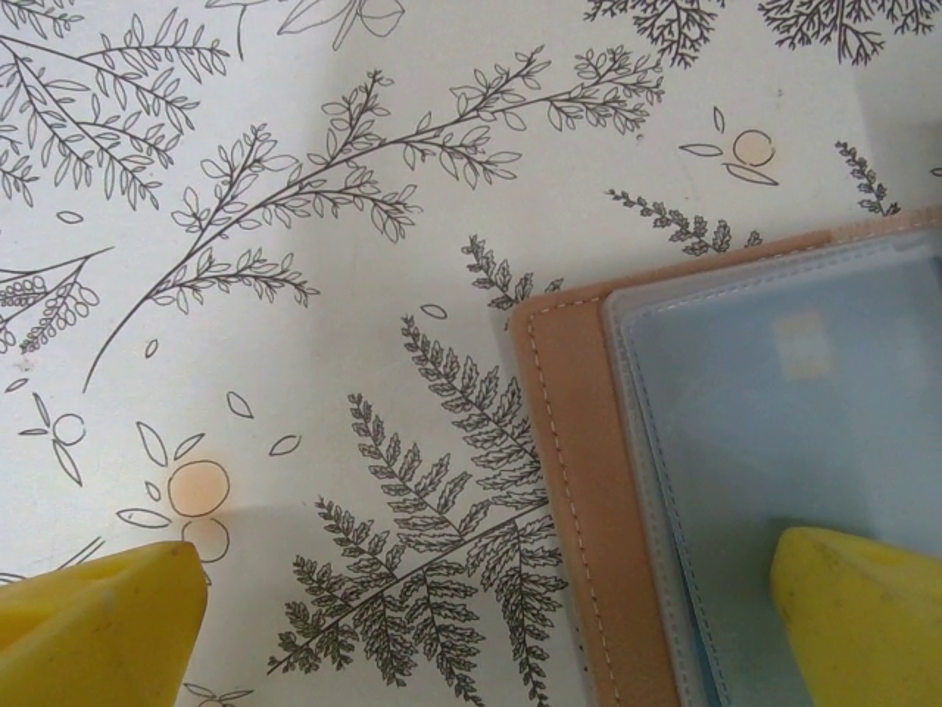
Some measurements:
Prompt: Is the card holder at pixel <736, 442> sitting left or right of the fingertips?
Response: Right

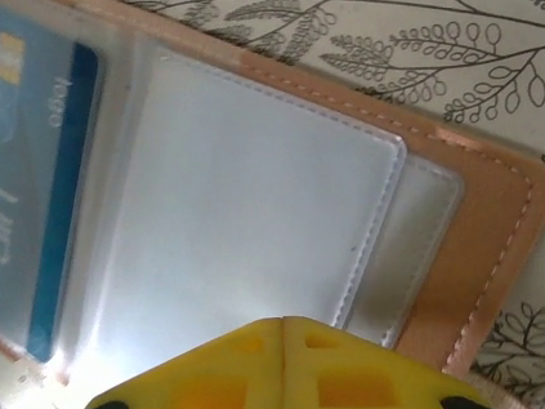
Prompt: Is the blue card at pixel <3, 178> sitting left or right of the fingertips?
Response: Left

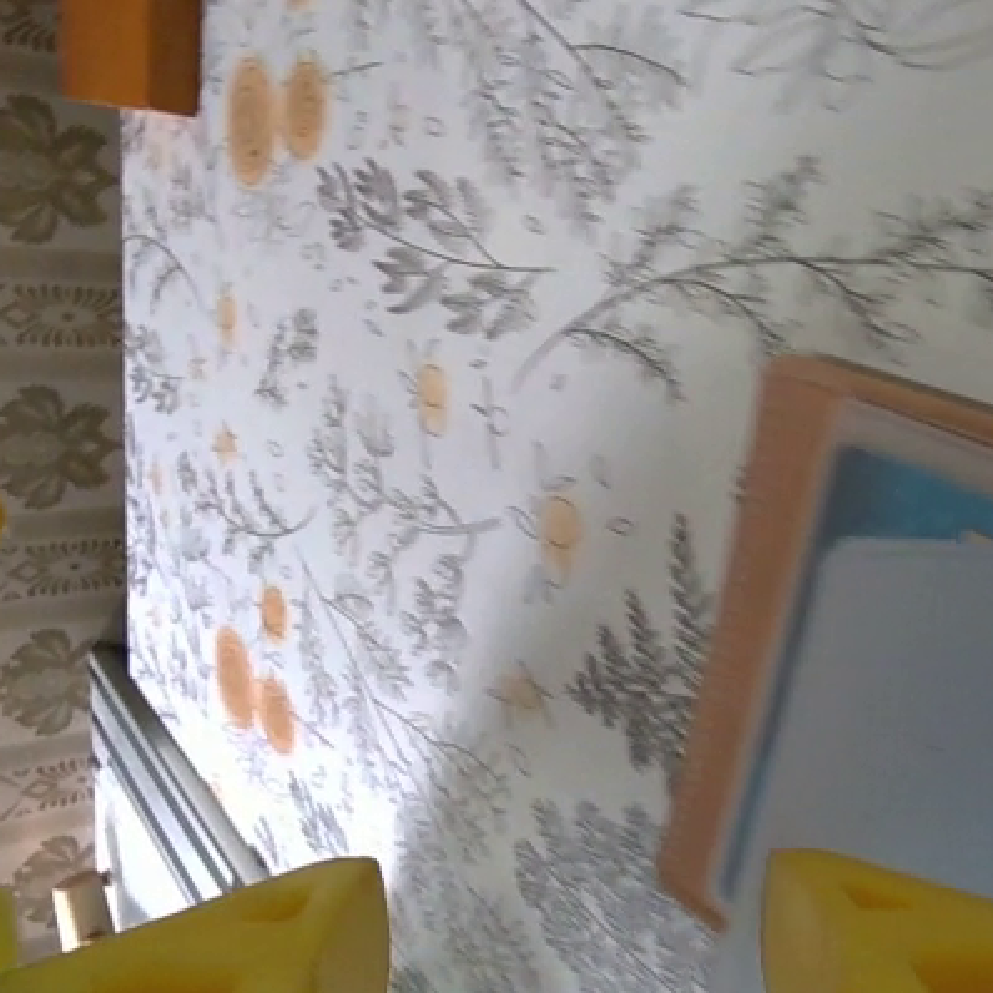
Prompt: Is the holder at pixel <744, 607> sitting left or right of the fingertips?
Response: Right

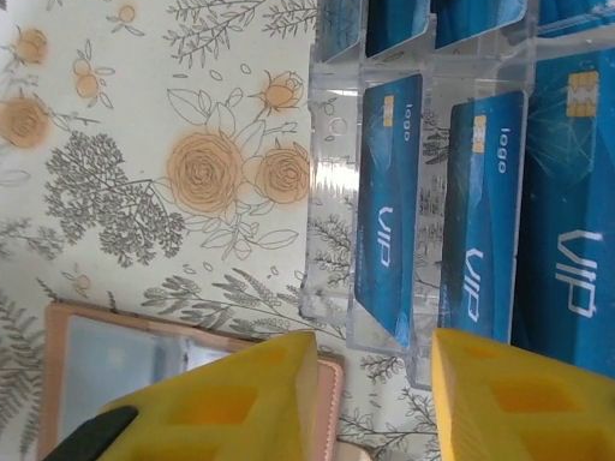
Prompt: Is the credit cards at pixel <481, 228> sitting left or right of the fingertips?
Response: Right

